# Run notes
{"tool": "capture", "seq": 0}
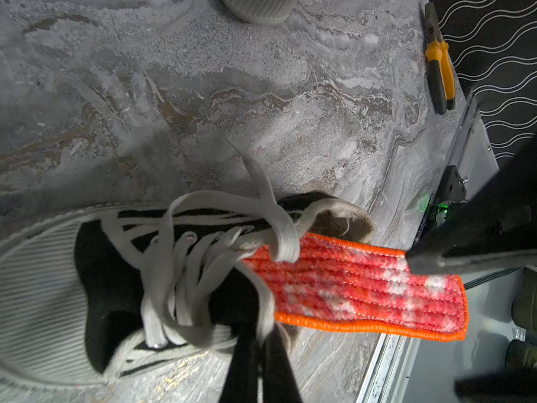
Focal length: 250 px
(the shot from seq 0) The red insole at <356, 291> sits 16.2 centimetres from the camera.
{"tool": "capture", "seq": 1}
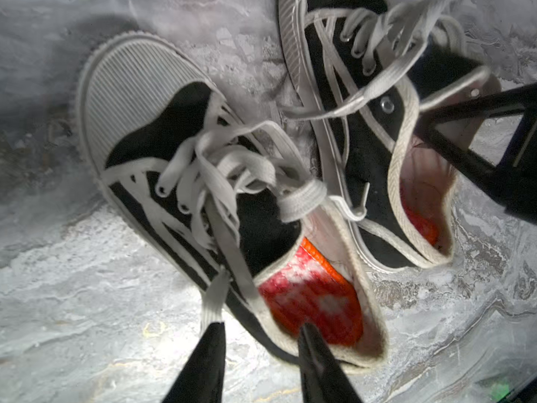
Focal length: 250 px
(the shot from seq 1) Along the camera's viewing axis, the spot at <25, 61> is 14.3 centimetres out.
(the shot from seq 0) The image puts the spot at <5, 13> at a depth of 13.0 centimetres.
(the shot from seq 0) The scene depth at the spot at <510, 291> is 61.3 centimetres.
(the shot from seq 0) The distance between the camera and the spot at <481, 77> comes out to 50.1 centimetres.
